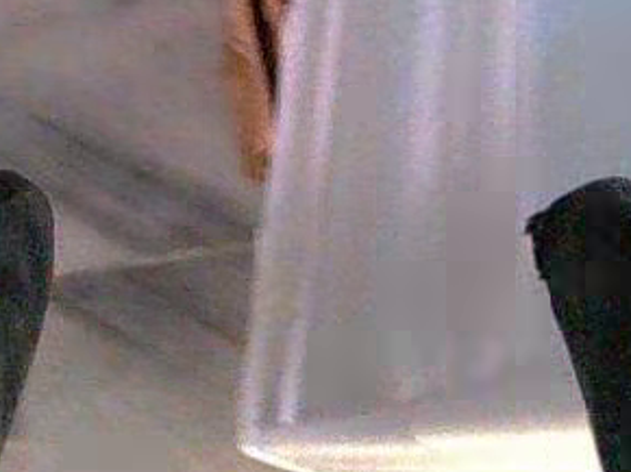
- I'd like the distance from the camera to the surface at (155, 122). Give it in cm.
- Close to 78.7 centimeters.
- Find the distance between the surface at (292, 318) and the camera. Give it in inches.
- The camera is 18.4 inches from the surface at (292, 318).
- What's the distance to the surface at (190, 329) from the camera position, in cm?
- I'd say 74.4 centimeters.
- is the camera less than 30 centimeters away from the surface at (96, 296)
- no
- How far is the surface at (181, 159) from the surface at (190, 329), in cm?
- It comes to 15.0 centimeters.
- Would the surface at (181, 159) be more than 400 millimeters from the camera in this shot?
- yes
